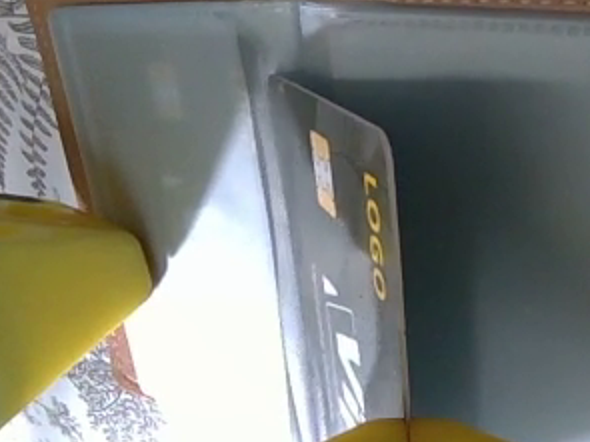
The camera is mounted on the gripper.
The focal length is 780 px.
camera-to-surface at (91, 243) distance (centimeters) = 16
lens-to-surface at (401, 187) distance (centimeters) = 12
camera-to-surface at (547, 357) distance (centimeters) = 11
